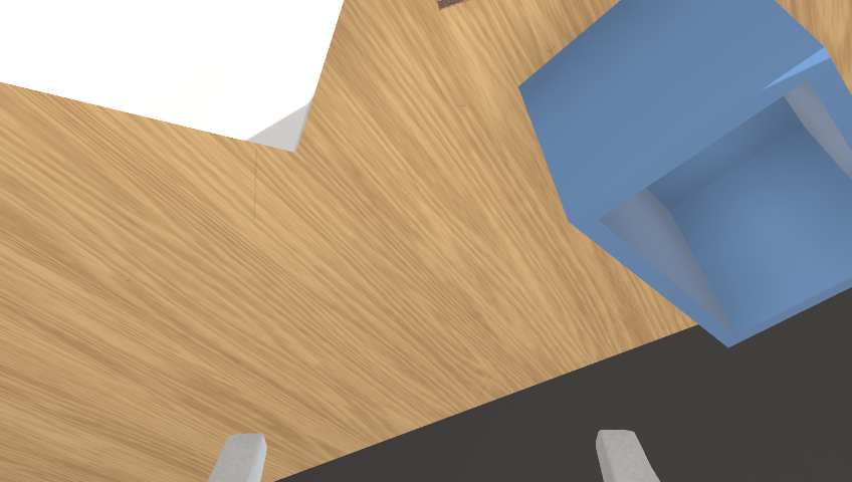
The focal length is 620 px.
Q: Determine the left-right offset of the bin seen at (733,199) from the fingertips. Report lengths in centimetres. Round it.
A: 14 cm right or so.
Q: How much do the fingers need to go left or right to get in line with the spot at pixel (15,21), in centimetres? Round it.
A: Maybe 11 cm left.
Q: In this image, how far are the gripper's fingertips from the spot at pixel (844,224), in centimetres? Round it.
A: Roughly 22 cm.
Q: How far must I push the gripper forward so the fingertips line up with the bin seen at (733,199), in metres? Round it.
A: 0.17 m.
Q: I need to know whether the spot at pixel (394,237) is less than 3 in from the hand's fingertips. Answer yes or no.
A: No.
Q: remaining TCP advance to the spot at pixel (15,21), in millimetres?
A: 95 mm along the approach axis.
